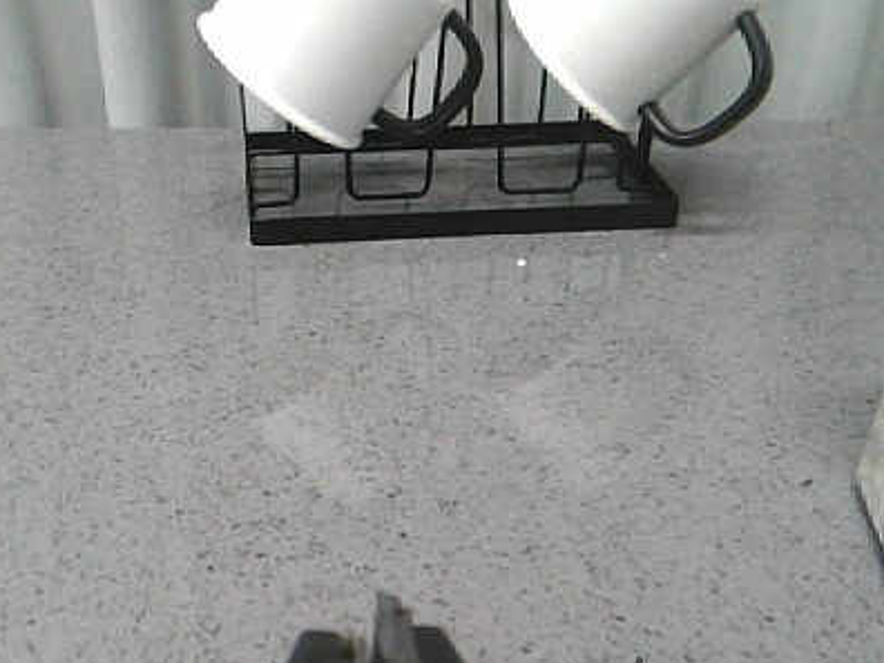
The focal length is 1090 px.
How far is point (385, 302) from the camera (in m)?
0.51
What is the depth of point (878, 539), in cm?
37.0
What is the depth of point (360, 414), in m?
0.43
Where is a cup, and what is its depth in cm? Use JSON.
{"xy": [318, 39], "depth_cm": 48.2}
